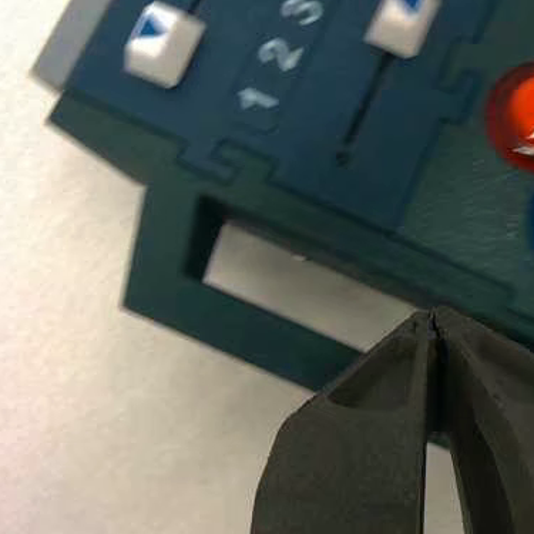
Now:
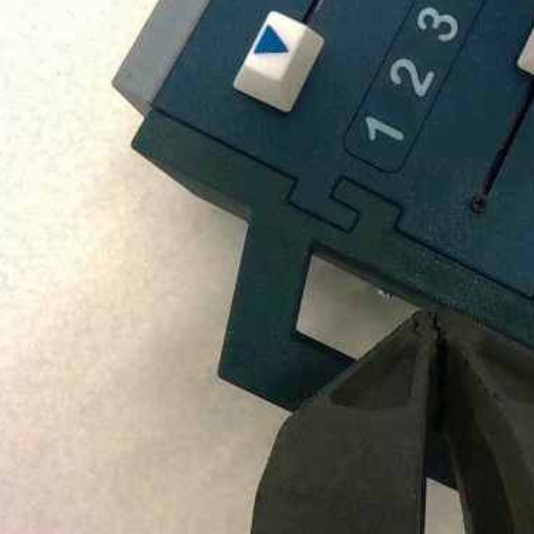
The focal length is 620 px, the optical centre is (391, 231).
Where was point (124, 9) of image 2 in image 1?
hidden
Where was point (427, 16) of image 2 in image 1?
[295, 3]
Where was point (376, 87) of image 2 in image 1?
[251, 64]
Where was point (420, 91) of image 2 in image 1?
[289, 66]
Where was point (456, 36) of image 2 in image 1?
[320, 18]
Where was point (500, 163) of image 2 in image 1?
[360, 121]
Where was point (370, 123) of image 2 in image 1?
[247, 93]
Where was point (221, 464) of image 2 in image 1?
[166, 423]
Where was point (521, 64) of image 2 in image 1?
[369, 38]
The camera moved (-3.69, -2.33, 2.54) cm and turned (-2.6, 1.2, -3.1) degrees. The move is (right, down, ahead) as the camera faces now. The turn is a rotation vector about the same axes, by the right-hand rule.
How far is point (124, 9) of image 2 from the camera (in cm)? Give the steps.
Same point in image 1: hidden, so can't triangulate
Estimated depth ~ 22.8 cm
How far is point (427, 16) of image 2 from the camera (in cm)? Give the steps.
Same point in image 1: (295, 3)
Lens distortion: small
Without the rotation = (295, 3) rotated by (2.6, -1.2, 3.1) degrees = (293, -36)
Shift in x = 293 - 427 = -134 px
Pixels from centre = 293 - 391 = -98 px
Depth = (focal length * move right - pixels from centre * move ahead) / shift = (620 * (-3.69) - (-98) * 2.54) / (-134) = (-2287.8 - (-248.92)) / (-134) = -2038.88 / (-134) = 15.2 cm
